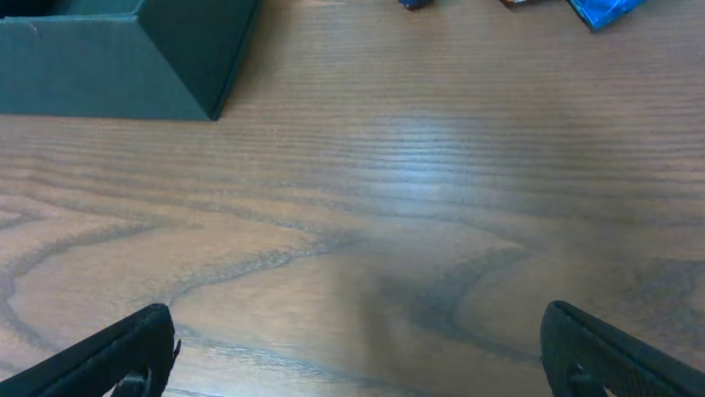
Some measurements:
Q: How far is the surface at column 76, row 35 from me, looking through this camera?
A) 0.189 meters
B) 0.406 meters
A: A
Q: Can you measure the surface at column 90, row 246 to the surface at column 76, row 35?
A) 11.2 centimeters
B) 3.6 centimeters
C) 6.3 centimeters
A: A
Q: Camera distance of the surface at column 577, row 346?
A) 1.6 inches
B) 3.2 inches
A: B
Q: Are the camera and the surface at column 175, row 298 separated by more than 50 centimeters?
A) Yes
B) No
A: B
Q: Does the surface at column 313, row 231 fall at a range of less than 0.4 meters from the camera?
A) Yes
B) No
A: A
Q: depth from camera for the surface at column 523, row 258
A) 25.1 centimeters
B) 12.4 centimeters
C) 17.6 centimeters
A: C
